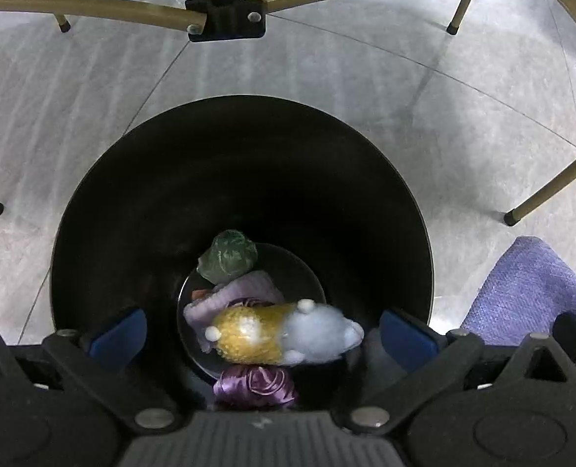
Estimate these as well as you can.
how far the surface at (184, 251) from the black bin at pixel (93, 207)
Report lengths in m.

0.194 metres

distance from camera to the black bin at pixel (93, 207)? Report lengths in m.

0.214 metres

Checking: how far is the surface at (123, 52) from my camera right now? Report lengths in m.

0.576 metres

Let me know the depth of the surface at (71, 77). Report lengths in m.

0.555 metres

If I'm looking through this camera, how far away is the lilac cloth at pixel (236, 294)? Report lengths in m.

0.377 metres

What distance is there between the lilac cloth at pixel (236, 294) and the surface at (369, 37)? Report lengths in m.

0.539 metres

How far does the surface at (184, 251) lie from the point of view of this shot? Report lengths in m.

0.404 metres

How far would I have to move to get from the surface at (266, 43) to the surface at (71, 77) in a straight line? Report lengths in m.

0.370 metres

